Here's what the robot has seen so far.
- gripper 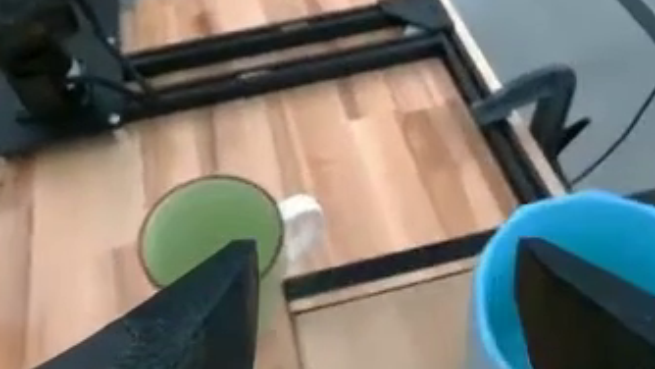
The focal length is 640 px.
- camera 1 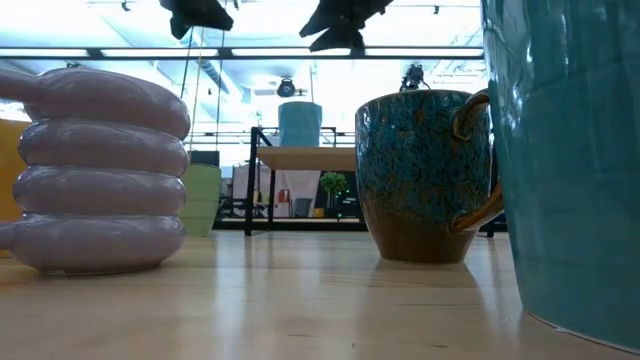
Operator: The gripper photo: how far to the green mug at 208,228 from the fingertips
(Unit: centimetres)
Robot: 32.2
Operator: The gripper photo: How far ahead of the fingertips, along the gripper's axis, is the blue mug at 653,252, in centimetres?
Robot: 10.5
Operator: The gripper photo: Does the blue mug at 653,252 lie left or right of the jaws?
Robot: right
